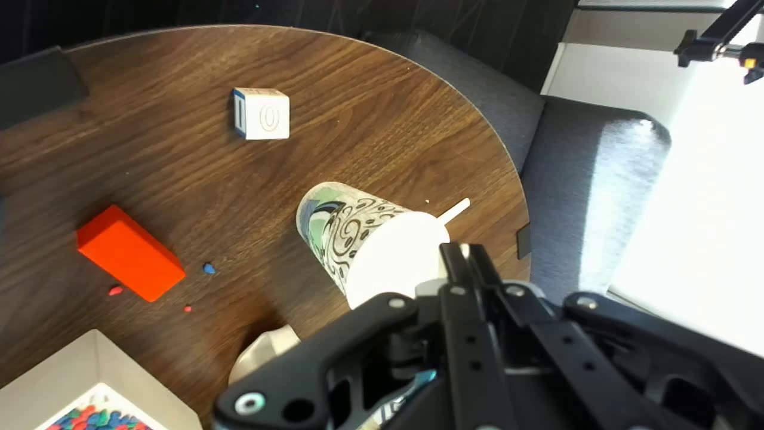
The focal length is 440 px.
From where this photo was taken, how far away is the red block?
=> around 278 mm
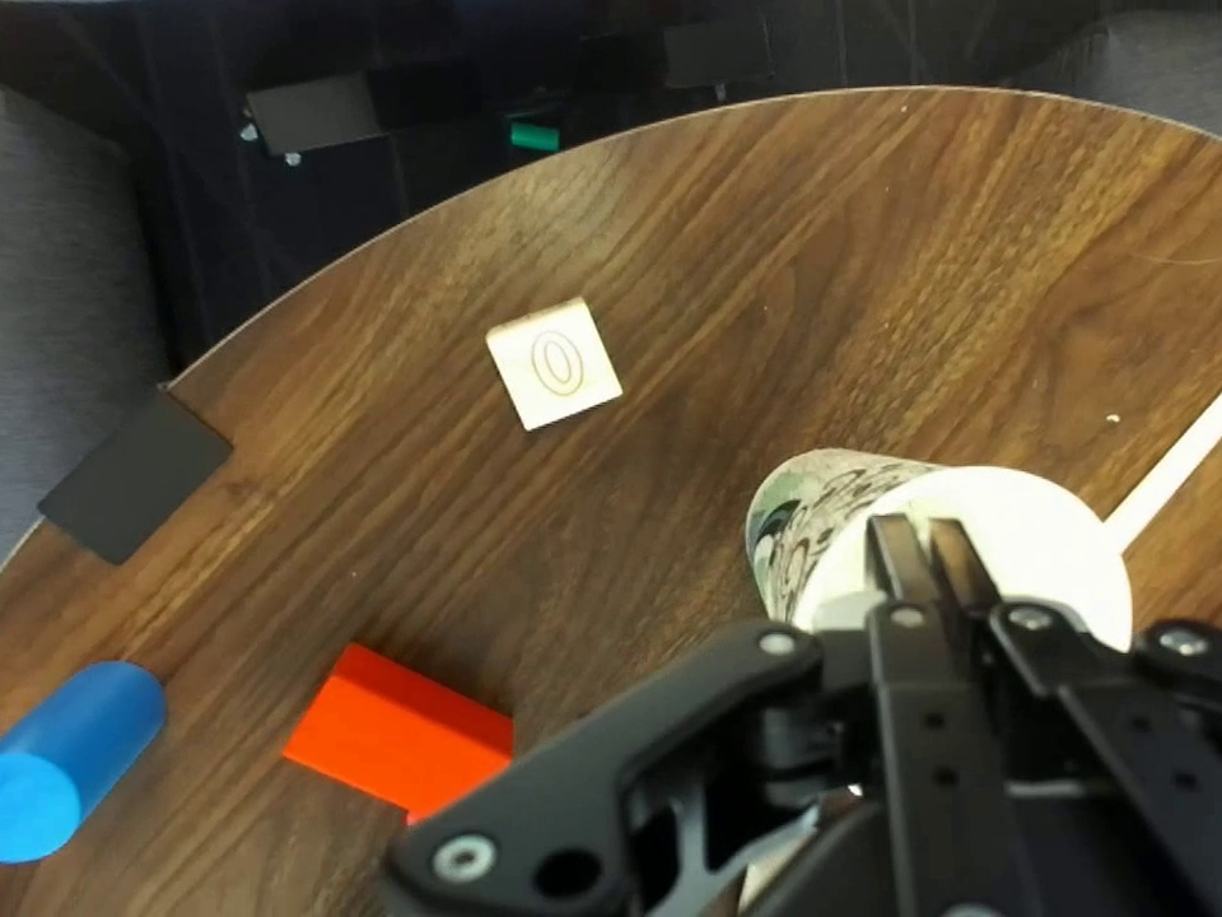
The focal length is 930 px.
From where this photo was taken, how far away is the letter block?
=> around 275 mm
